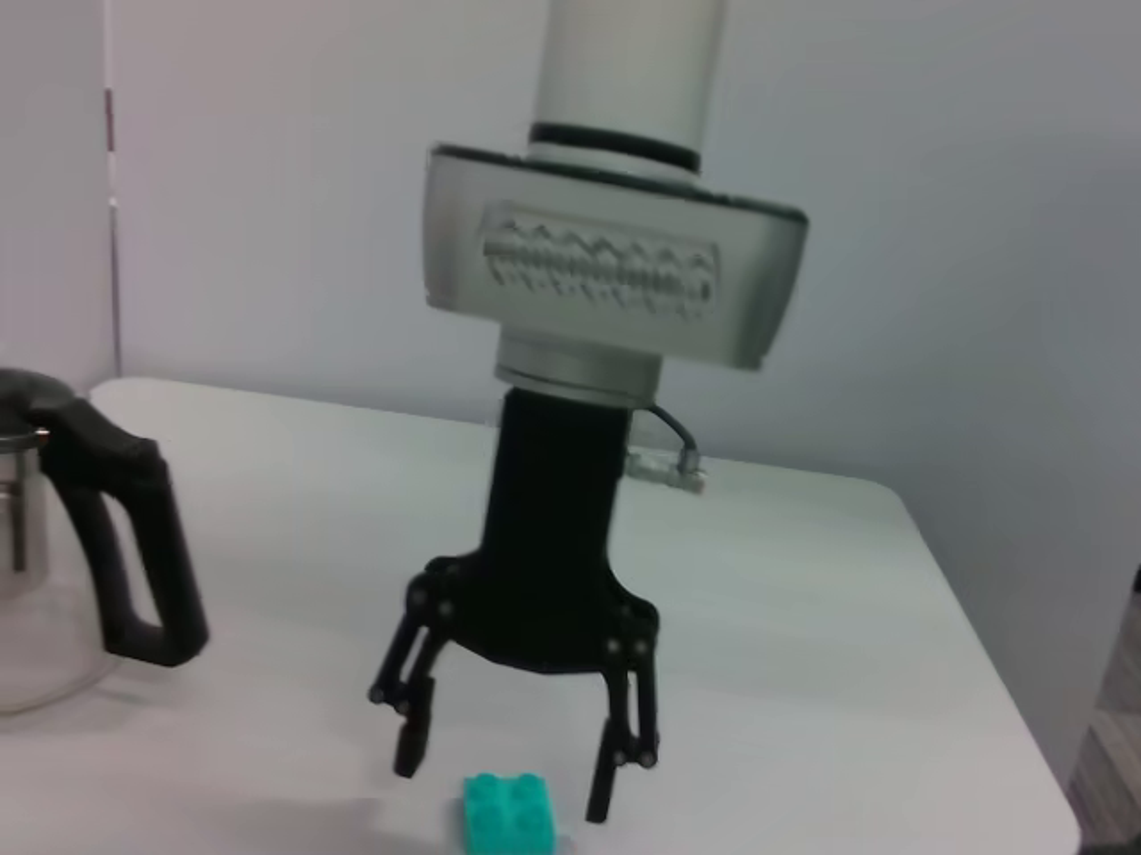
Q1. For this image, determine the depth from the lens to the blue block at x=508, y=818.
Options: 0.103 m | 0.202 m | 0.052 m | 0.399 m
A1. 0.399 m

